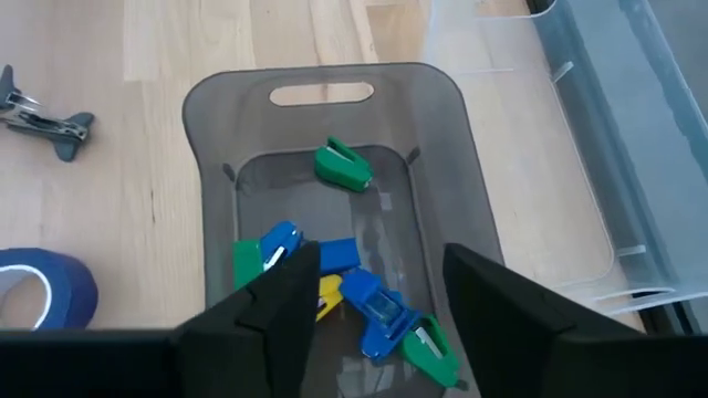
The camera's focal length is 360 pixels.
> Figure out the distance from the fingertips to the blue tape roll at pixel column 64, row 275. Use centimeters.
19.4 centimeters
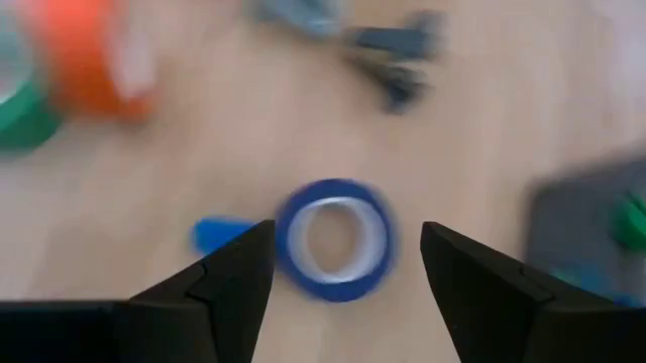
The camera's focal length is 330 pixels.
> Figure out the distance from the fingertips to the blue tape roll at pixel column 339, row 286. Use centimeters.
5.7 centimeters
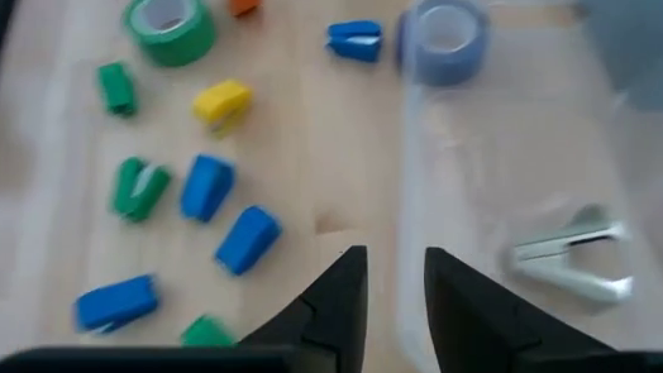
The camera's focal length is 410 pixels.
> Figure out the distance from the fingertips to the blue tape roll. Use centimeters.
19.9 centimeters
